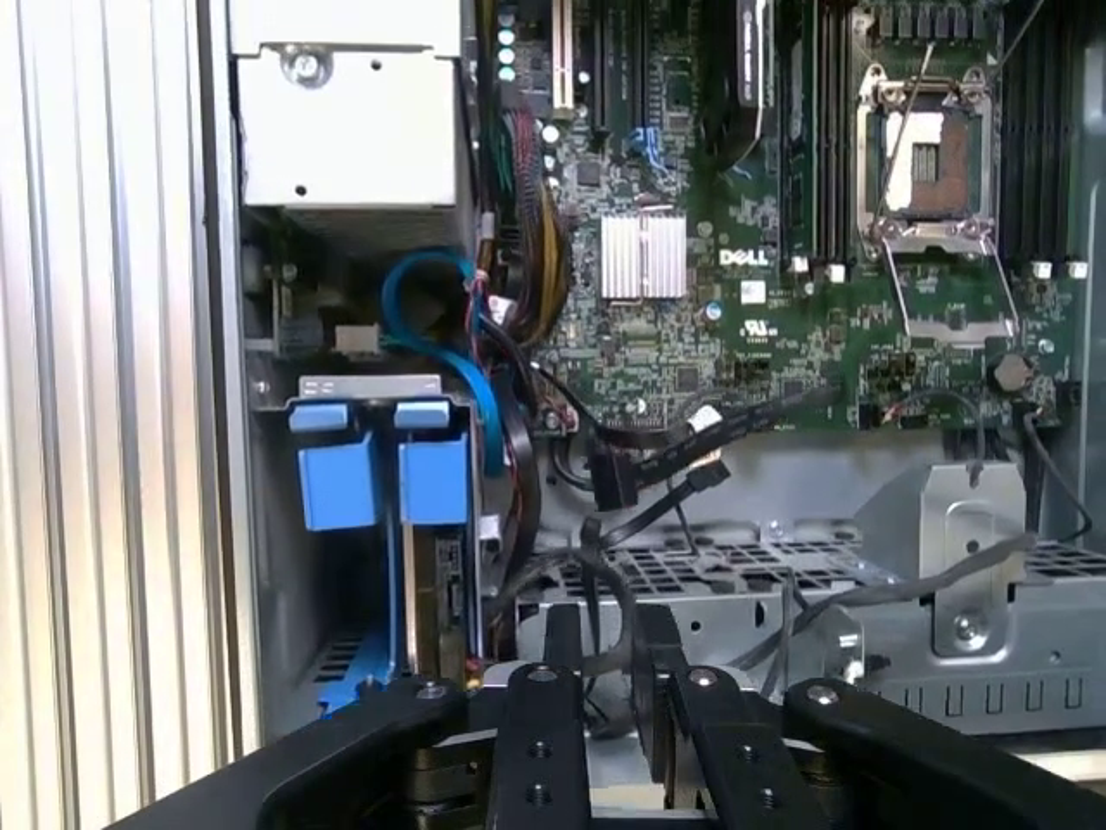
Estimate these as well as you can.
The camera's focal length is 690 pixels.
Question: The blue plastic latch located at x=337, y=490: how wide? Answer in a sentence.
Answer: The physical width of the blue plastic latch located at x=337, y=490 comes out to 2.2 cm.

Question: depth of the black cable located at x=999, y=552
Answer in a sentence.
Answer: Seen from the camera, the black cable located at x=999, y=552 lies at a depth of 26.2 cm.

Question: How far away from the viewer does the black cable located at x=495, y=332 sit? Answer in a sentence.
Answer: The black cable located at x=495, y=332 appears at a camera distance of 27.1 cm.

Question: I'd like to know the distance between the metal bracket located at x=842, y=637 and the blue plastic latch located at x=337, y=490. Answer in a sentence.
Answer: The distance of the metal bracket located at x=842, y=637 from the blue plastic latch located at x=337, y=490 is about 17.6 cm.

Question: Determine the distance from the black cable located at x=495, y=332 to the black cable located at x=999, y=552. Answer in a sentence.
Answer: The estimated distance from the black cable located at x=999, y=552 to the black cable located at x=495, y=332 is 21.4 cm.

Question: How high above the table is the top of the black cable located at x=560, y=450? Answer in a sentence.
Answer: Measured up from the table, the highest point of the black cable located at x=560, y=450 is at 2.2 cm.

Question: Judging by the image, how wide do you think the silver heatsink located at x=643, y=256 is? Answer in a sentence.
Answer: To grasp the silver heatsink located at x=643, y=256, the gripper must open about 4.3 cm.

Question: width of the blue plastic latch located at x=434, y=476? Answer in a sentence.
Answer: To grasp the blue plastic latch located at x=434, y=476, the gripper must open about 2.2 cm.

